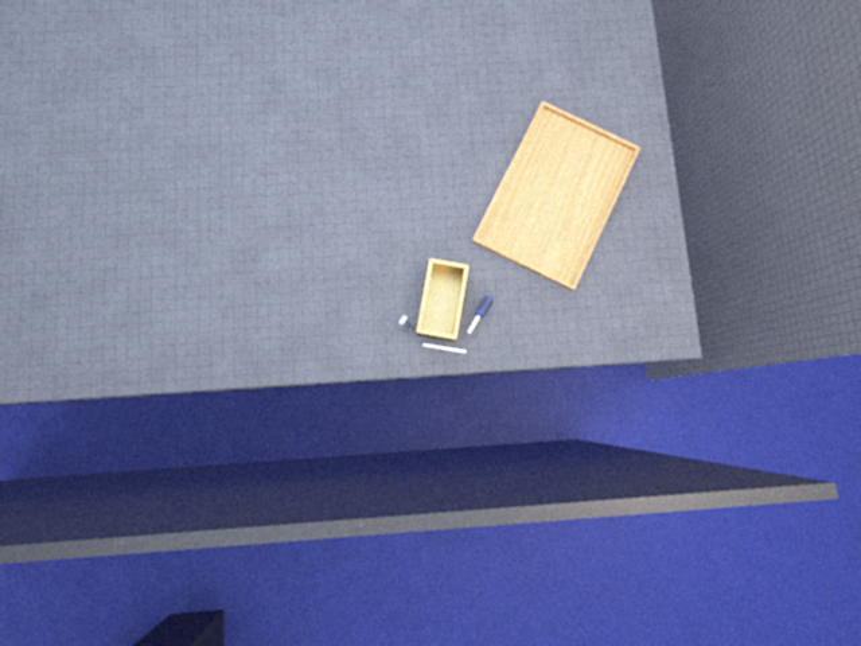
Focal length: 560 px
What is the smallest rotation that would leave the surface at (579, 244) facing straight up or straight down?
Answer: 0°.
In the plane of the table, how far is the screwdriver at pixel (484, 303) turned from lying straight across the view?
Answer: 59°.
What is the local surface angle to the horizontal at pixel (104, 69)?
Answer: 0°.
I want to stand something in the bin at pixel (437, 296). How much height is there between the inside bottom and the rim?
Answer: 5.1 cm.
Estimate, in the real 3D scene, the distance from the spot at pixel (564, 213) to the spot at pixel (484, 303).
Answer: 23.4 cm.
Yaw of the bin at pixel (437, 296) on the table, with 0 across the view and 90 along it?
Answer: 80°.
